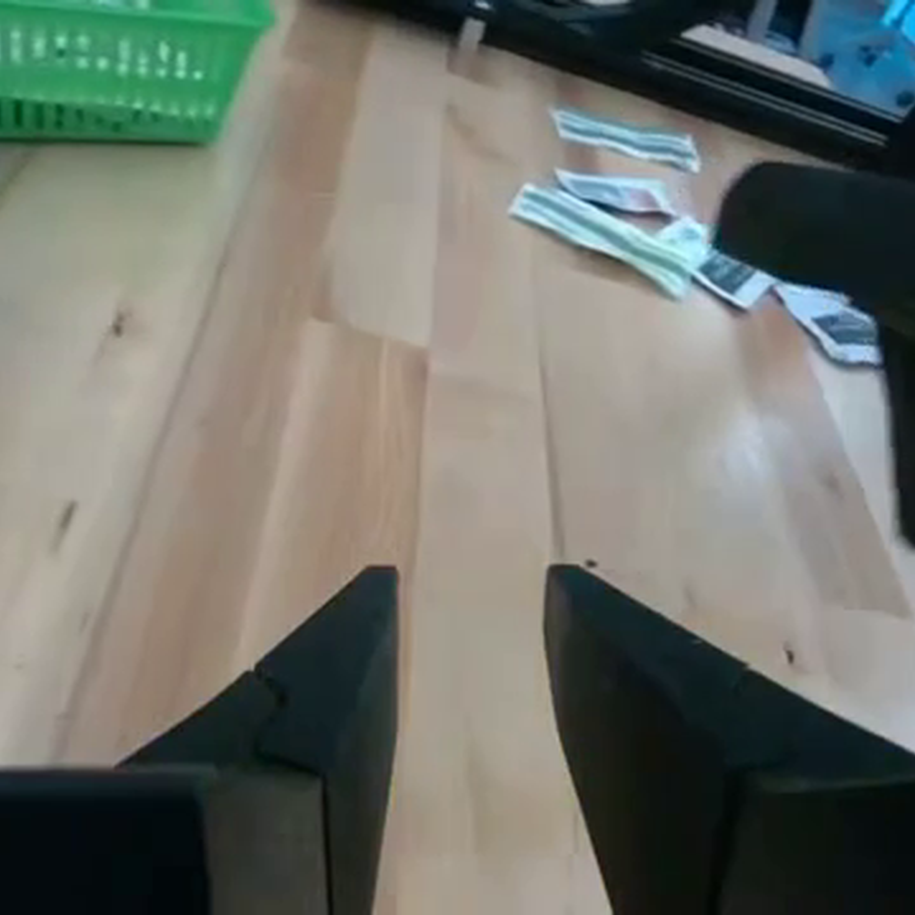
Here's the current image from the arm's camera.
**What depth would a depth sensor at the camera report for the green bin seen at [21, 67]? Answer in metres.**
0.285 m

**lateral offset of the green bin from the gripper fingers? Answer in metres.**
left by 0.144 m

